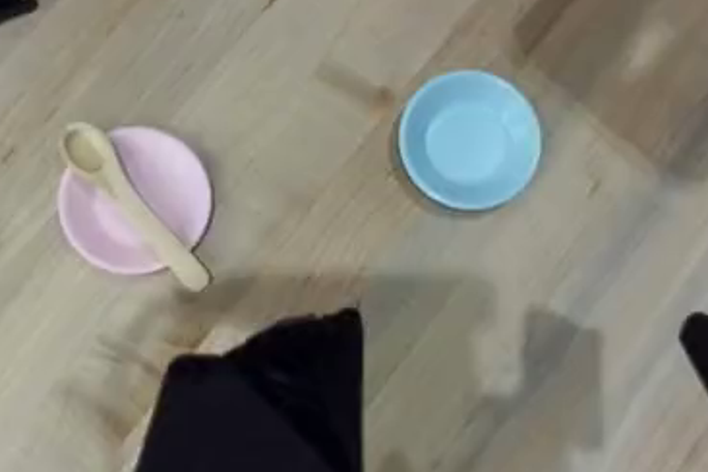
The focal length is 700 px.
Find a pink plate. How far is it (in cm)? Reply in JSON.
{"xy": [161, 163], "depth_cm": 37.9}
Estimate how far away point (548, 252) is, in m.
0.396
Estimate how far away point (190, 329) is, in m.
0.378
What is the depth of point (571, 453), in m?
0.384
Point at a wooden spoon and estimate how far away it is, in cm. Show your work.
Position in the image: (88, 149)
Endpoints: (66, 128), (210, 277)
Apparent size = √((210 - 66)² + (277 - 128)²) = 207 px
Real size ≈ 11.0 cm
Depth = focal length × real size / apparent size = 700 × 11.0 / 207 = 37.2 cm
